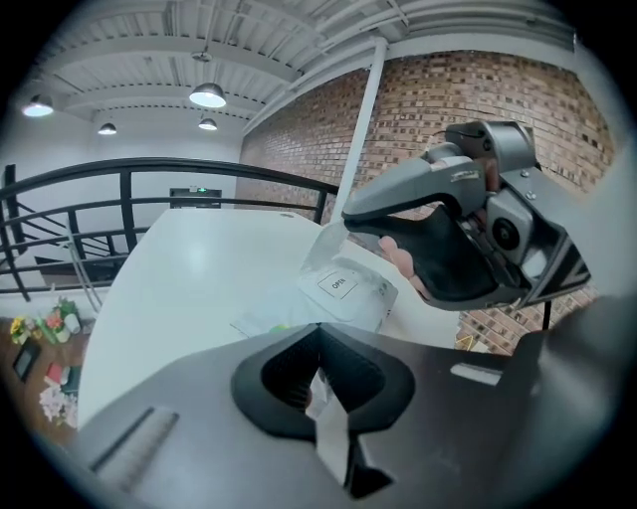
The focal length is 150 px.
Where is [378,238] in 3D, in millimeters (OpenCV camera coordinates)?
(54, -13, 132)

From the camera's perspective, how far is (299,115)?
1.827 m

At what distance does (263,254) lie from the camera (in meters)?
0.305

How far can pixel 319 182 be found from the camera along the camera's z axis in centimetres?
121.1

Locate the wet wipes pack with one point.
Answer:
[366, 305]

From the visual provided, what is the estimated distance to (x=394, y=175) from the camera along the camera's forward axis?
0.306ft

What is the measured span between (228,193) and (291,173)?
444.5 centimetres

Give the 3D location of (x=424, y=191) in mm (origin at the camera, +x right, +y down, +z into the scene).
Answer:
(68, -39, 83)

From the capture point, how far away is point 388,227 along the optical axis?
114mm

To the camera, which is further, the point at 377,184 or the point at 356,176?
the point at 356,176

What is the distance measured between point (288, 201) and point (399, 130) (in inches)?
66.11

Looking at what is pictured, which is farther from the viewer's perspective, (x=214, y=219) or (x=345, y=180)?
(x=345, y=180)

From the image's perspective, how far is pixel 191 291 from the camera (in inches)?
6.30

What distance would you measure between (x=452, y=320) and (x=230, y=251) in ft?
1.544

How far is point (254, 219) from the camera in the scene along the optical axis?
540mm

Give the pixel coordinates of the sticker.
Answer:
(336, 285)

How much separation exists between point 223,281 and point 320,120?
82.54 inches

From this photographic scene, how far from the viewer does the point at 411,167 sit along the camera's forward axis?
85mm

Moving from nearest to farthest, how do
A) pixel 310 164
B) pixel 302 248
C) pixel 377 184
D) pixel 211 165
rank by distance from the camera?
1. pixel 377 184
2. pixel 302 248
3. pixel 211 165
4. pixel 310 164
